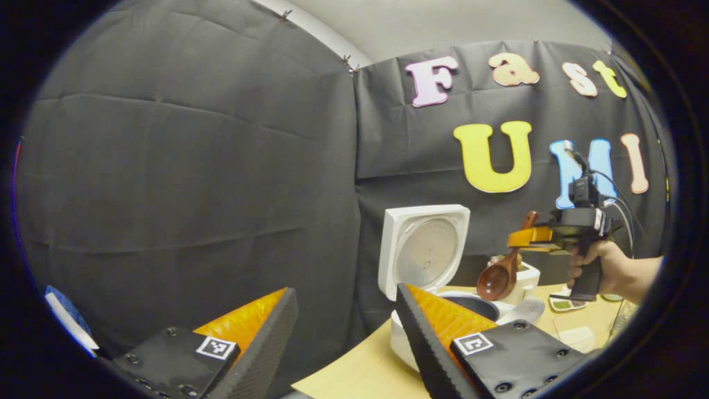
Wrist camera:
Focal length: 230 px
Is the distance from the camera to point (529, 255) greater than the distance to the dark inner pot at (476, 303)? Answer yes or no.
yes

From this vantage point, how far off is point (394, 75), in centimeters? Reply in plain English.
Along the camera's viewing axis, point (394, 75) is 112.2 cm out.

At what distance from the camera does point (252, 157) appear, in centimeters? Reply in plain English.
Point (252, 157) is at a depth of 65.3 cm.

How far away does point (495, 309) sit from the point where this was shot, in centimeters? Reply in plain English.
In this image, the depth of point (495, 309) is roughly 38.1 cm.

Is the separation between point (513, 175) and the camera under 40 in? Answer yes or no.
yes

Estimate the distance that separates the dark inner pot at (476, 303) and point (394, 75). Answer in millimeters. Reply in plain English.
Measured in 3D, the distance from the dark inner pot at (476, 303) to point (394, 75) is 1326 mm.

